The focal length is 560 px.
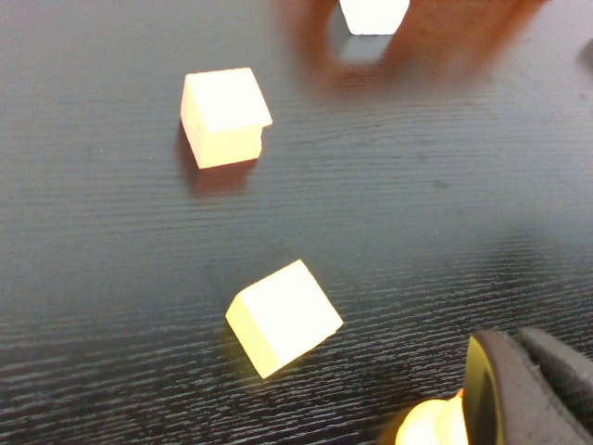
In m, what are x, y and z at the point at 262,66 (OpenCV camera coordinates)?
(-0.020, -0.108, 0.367)

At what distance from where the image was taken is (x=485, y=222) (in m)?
0.357

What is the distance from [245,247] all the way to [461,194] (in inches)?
5.94

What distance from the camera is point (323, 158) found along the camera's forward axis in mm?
346

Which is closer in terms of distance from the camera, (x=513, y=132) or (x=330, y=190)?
(x=330, y=190)

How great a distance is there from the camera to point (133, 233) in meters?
0.290

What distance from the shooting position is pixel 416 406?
0.940 feet

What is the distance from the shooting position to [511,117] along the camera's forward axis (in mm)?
409

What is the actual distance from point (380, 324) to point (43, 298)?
17.0 centimetres

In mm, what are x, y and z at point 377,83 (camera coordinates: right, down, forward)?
(59, -102, 389)

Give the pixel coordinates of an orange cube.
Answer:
(222,116)

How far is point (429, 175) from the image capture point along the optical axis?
0.362 metres

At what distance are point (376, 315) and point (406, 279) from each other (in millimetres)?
31

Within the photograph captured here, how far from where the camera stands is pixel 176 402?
25.7cm

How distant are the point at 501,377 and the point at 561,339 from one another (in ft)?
0.897

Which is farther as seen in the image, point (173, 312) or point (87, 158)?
point (87, 158)

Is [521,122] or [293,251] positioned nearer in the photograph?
[293,251]

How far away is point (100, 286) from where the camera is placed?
0.273 m
